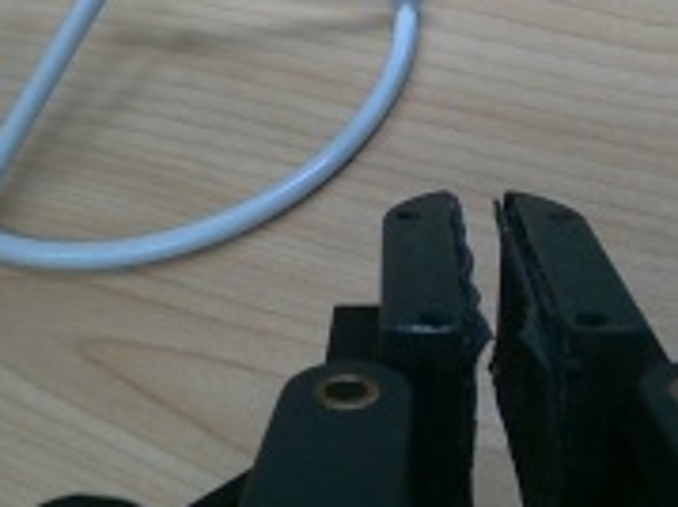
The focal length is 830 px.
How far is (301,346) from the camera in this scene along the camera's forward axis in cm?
16.0

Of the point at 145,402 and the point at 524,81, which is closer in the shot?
the point at 145,402

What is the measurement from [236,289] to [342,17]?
7.8 centimetres

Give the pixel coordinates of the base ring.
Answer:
(145,69)

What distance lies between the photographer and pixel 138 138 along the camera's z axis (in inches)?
7.62

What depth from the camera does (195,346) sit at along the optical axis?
0.164 meters

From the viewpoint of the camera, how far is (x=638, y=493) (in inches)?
2.78

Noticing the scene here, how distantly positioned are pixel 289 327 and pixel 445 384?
8.8 centimetres

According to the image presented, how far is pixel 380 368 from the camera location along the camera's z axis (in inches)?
2.90

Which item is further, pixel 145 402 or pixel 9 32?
pixel 9 32

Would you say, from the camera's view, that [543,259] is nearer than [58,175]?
Yes

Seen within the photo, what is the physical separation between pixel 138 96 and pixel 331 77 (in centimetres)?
4.7

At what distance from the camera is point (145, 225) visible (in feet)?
0.591

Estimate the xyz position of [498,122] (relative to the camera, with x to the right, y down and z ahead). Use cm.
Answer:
(3.6, -2.9, 18.0)

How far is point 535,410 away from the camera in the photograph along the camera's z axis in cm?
8.1

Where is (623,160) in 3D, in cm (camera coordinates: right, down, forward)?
(6.1, -2.0, 17.1)

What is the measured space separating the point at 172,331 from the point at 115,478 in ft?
0.096

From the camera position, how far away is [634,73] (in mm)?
182
